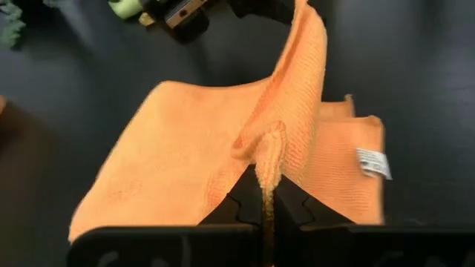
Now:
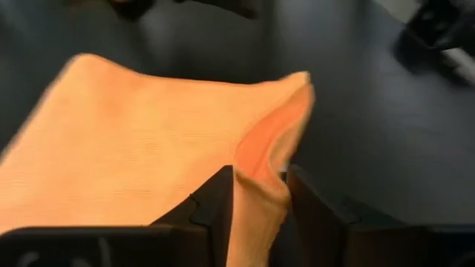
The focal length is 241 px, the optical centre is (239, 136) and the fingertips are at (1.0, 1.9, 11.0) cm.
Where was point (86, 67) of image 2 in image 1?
[162, 92]
